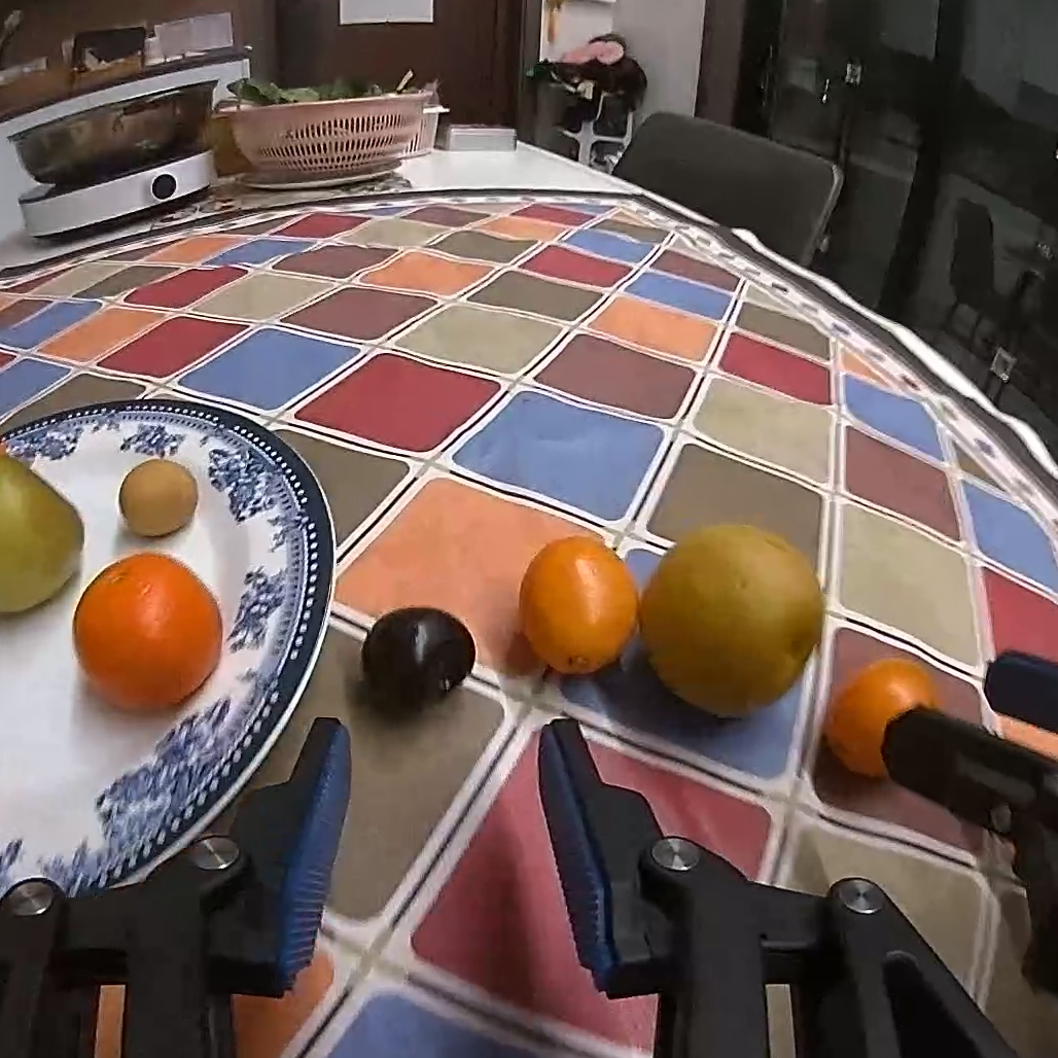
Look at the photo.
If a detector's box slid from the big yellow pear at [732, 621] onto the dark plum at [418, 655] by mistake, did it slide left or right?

left

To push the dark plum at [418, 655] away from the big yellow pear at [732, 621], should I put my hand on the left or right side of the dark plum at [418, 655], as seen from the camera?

right

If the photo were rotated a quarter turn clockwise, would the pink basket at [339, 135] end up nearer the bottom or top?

top

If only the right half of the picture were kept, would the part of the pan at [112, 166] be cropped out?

yes

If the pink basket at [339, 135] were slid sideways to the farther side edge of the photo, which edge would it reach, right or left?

right

